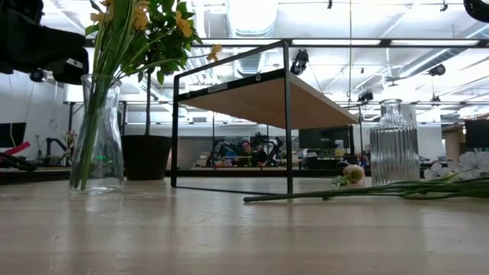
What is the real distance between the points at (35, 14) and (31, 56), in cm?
9.6
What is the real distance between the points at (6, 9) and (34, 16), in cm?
3.5
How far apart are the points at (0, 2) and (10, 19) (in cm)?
4.6
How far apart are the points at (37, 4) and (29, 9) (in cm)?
1.4
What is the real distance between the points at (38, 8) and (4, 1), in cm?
4.3
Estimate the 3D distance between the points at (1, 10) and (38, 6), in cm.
4.9
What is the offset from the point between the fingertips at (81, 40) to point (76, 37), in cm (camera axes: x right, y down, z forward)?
-0.3, -0.1, -0.4
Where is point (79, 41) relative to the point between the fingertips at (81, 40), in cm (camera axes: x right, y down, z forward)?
0.1, 0.4, -0.4
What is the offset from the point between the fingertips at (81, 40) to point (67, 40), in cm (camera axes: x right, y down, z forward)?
-1.4, 0.2, -0.6
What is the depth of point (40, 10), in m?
0.359
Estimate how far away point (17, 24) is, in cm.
30.4
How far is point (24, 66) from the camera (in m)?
0.342
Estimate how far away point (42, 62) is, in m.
0.338
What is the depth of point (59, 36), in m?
0.315
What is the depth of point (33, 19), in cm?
35.6
